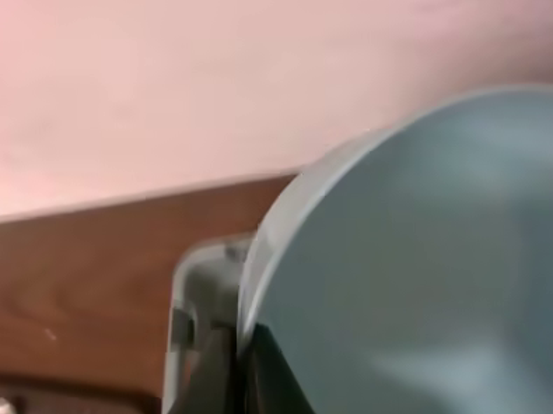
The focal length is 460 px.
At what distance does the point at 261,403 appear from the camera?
0.064 metres

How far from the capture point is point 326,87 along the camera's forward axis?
0.325m

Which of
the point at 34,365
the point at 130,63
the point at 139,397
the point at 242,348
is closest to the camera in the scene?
the point at 242,348

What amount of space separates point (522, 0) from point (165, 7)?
200 mm

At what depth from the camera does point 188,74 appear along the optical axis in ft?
1.041

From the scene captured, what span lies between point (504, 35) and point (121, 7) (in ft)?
0.755

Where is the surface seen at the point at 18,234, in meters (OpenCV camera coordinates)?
(-0.337, 0.036, 0.562)

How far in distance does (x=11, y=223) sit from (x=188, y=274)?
395mm

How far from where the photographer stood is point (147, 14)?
0.883 ft

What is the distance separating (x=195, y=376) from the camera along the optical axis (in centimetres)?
7.5

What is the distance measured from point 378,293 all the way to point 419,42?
0.661ft

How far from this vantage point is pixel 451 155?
0.131 m

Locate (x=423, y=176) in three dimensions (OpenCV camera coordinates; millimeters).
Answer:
(41, -8, 132)

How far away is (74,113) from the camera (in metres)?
0.362

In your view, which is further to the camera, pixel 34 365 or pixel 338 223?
pixel 34 365

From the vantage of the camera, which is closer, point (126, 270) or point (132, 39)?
point (132, 39)

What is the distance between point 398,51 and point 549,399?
0.708ft

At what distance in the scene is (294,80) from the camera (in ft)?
1.048

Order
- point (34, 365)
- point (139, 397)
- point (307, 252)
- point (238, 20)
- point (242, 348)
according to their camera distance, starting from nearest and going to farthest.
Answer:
1. point (242, 348)
2. point (307, 252)
3. point (238, 20)
4. point (139, 397)
5. point (34, 365)

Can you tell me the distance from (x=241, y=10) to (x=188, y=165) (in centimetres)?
19.4

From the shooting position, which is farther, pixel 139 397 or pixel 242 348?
pixel 139 397

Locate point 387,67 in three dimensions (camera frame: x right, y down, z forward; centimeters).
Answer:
(7.2, -9.2, 30.7)

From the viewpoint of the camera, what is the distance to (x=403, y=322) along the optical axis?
145 mm
